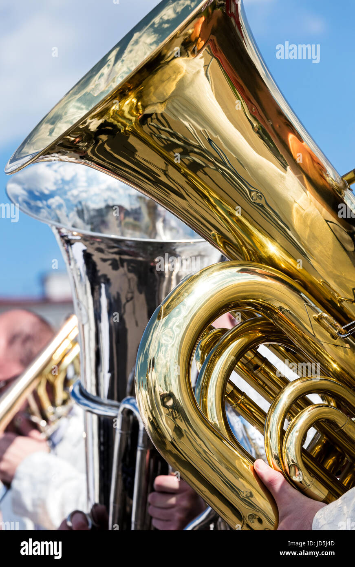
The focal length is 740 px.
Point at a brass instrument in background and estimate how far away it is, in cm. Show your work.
Location: (111, 313)
Endpoints: (97, 171), (131, 528)
Size in pixels = sqrt((131 - 97)^2 + (528 - 171)^2) = 359 px
Physical size: about 60.0 cm
Depth = focal length * physical size / size in pixels = 740 * 60.0 / 359 = 123.7 cm
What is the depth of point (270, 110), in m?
0.844
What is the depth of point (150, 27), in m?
0.794
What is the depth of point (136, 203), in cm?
142.9
